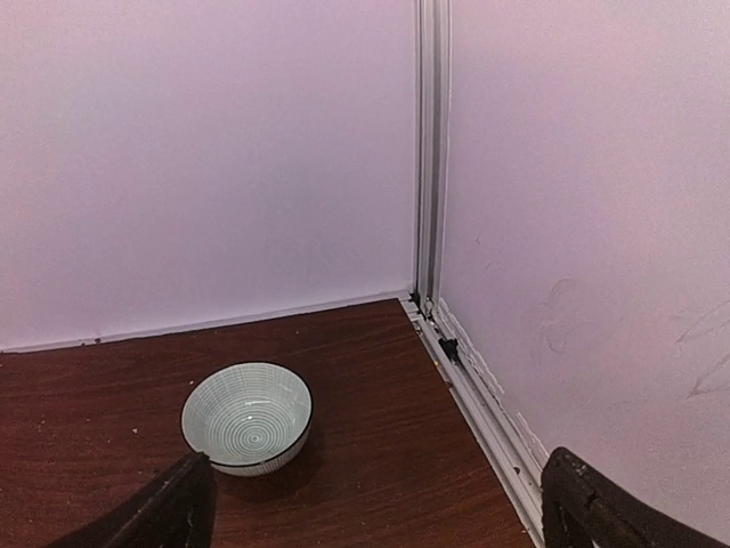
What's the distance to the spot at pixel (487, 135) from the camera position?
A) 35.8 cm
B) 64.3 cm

A

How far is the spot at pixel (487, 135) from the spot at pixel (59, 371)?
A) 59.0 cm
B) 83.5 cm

A

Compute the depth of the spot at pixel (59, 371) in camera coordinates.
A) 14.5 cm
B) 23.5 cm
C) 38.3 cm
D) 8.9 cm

C

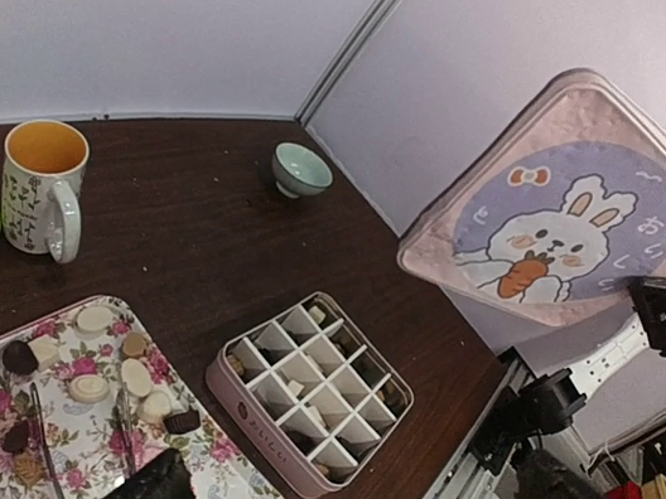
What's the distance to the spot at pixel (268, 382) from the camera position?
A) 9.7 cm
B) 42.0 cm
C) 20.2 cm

B

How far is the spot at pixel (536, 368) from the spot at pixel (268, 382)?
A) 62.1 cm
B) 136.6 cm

A

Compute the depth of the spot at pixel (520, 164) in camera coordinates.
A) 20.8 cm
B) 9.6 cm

A

